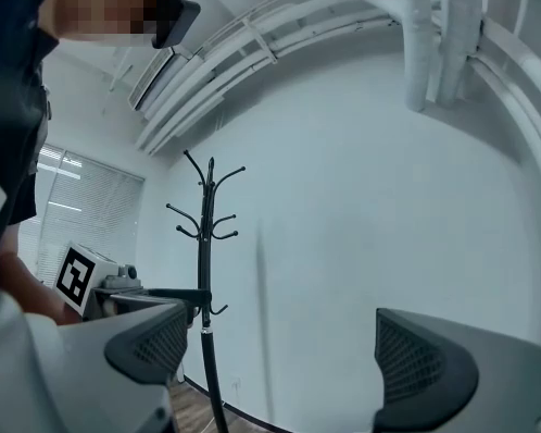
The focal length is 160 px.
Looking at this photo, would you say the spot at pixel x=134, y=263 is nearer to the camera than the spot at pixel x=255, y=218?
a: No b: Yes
a

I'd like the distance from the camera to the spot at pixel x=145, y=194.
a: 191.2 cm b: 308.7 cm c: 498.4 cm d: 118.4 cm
a

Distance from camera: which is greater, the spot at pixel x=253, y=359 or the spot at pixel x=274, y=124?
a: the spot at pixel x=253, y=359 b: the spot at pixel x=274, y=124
b

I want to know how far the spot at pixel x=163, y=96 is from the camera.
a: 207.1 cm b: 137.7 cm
b

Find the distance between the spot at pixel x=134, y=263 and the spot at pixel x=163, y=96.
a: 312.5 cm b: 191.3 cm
b

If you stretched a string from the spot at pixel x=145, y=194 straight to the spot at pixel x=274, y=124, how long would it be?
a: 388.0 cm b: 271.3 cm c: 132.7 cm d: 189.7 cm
d

